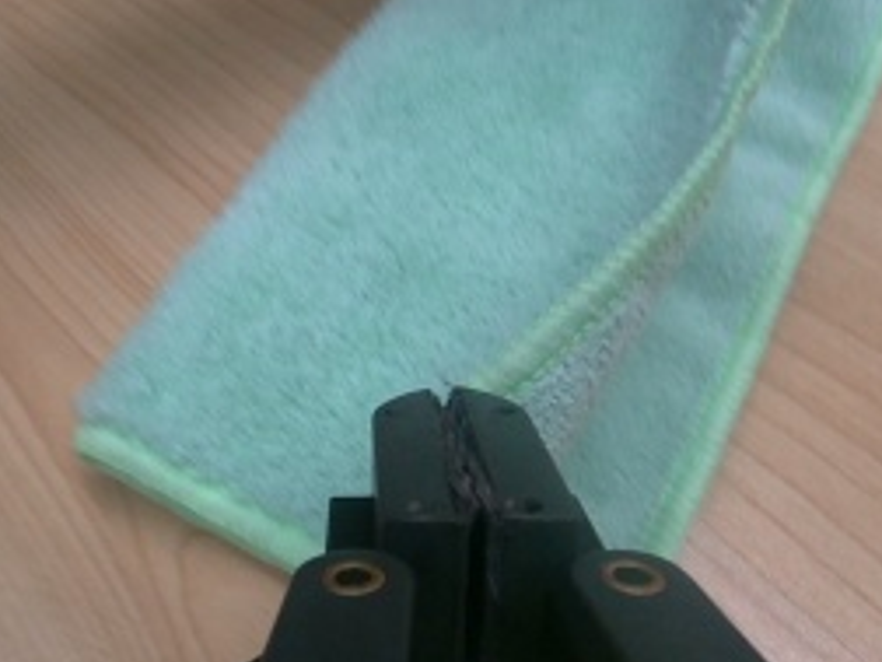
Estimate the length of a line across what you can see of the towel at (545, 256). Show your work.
Physical size ≈ 13.3 cm
Edges: (276, 140), (761, 350)
Apparent size = √((761 - 276)² + (350 - 140)²) = 529 px
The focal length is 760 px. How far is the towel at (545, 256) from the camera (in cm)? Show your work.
Distance = focal length · physical size / apparent size = 760 · 13.3 / 529 = 19.1 cm
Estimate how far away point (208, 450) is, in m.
0.16
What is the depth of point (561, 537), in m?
0.08
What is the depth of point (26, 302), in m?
0.19
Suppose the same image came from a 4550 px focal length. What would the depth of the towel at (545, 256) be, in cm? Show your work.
Distance = focal length · physical size / apparent size = 4550 · 13.3 / 529 = 114.4 cm
